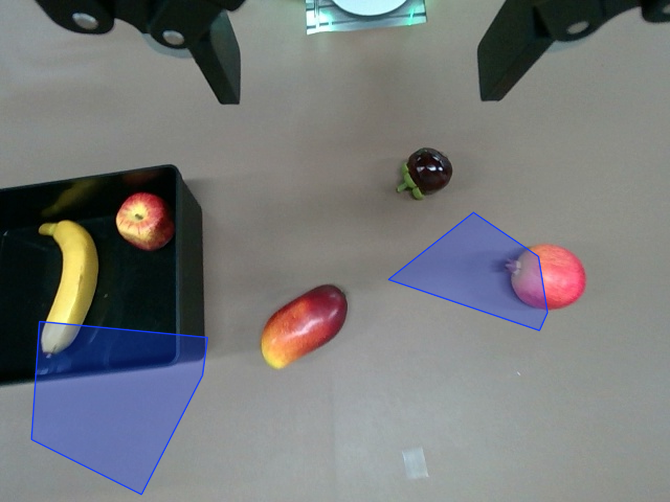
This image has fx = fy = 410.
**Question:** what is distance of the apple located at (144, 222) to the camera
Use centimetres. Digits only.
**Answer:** 51.3

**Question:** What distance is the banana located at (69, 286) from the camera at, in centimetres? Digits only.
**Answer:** 52.7

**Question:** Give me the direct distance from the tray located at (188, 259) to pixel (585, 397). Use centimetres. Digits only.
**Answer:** 50.0

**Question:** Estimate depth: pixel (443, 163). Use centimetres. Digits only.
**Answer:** 51.6

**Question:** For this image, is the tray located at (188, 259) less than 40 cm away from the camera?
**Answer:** no

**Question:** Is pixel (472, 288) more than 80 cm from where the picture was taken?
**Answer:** no

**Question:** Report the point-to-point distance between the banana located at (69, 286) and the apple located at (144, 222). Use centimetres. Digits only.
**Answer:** 13.5

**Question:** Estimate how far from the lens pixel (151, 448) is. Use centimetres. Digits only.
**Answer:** 48.9

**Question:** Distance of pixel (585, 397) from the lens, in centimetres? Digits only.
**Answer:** 47.0

